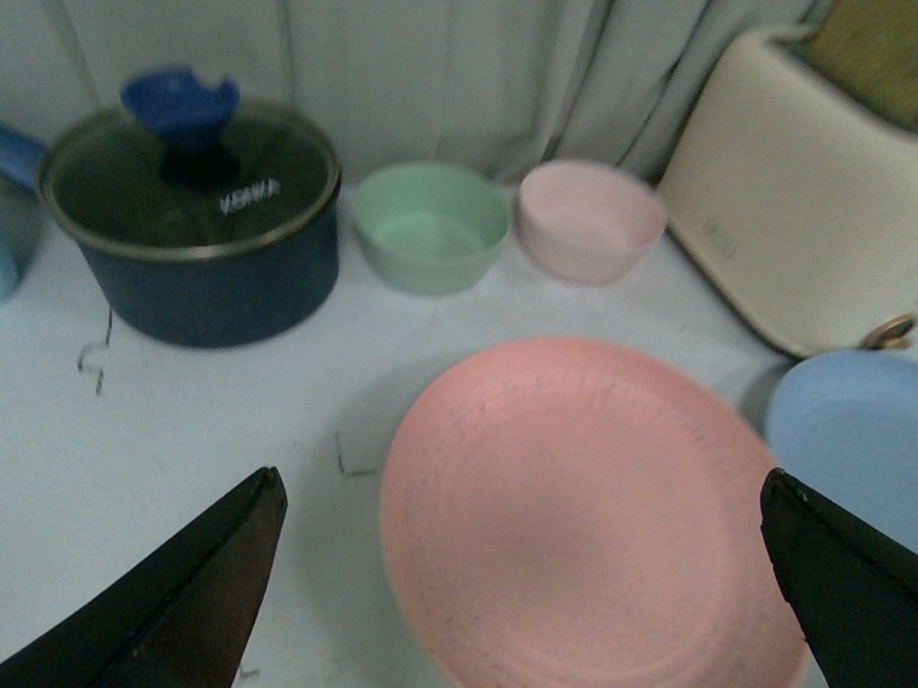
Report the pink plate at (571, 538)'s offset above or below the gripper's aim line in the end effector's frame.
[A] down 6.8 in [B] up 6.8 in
A
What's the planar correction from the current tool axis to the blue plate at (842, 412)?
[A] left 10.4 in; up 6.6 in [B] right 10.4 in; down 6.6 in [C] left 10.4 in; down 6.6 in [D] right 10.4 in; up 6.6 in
B
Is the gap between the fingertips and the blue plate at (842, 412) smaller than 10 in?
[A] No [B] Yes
A
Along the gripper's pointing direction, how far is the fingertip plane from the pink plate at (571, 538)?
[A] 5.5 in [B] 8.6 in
A
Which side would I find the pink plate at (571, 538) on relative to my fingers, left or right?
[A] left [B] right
B
